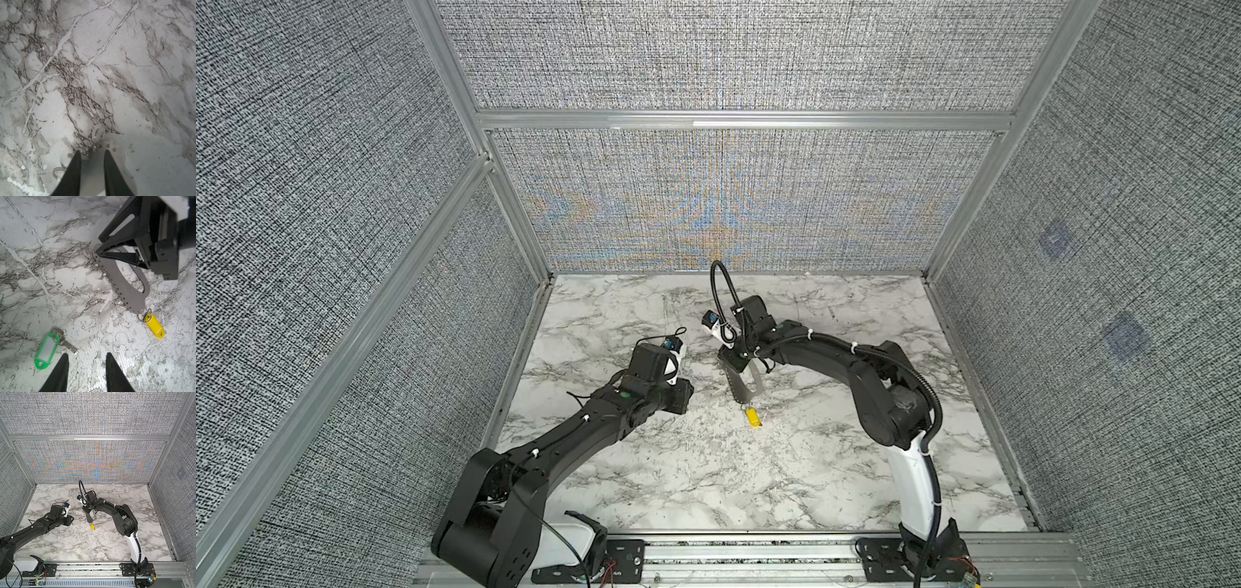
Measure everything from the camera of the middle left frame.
the green plastic tag at (46, 349) left-right offset (cm; count right as positive) = -5.8
the yellow plastic tag at (154, 326) horizontal side vs hand = right
the yellow plastic tag at (154, 326) depth from viewpoint (cm) = 20.8
